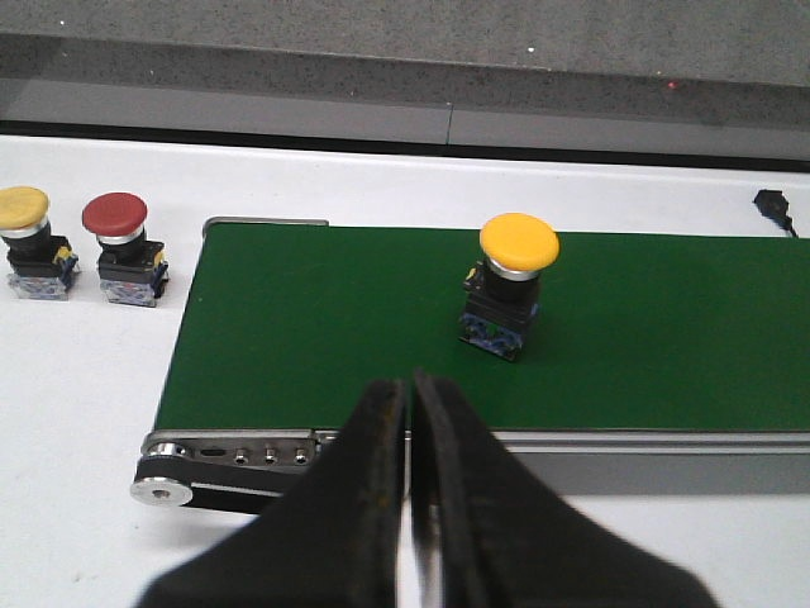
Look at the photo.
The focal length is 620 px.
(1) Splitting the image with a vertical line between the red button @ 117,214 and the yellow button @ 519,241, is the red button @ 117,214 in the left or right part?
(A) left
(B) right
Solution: A
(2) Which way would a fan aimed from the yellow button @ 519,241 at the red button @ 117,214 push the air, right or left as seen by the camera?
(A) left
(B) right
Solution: A
